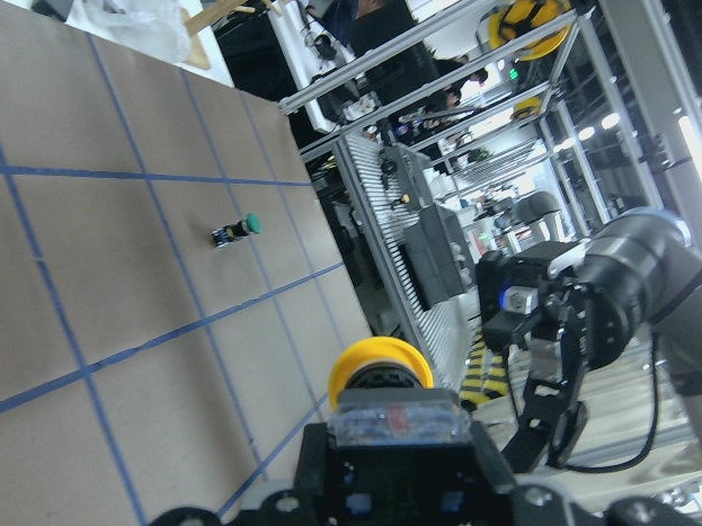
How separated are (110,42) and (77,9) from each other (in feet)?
0.283

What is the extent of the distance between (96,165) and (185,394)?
1.119 feet

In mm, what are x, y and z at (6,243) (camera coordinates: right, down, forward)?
(-366, -20, 554)

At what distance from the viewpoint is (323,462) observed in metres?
0.132

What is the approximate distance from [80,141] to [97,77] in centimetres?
14.6

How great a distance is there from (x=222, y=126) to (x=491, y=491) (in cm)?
110.9

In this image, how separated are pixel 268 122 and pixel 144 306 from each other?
0.803m

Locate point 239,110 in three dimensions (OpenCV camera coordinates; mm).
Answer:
(-265, -362, 1240)

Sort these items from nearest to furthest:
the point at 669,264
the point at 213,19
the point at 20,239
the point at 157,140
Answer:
the point at 669,264
the point at 20,239
the point at 157,140
the point at 213,19

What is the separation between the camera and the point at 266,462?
83.7 cm

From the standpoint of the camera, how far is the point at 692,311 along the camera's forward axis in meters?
0.446

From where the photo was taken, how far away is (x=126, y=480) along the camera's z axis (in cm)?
58.2

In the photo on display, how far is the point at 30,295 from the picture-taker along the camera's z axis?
55.8 centimetres

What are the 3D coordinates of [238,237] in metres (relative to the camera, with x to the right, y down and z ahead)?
(-0.204, -0.047, 0.945)

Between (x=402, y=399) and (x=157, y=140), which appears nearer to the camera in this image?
(x=402, y=399)

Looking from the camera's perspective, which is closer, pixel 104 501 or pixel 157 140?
pixel 104 501

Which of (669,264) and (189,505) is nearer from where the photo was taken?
(669,264)

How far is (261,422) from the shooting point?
0.867 metres

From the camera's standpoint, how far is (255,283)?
1.017 metres

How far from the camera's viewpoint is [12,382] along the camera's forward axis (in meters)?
0.505

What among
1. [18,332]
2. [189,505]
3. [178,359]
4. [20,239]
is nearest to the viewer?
[18,332]

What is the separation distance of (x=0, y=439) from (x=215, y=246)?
0.506 meters

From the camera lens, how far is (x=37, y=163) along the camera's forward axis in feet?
2.059
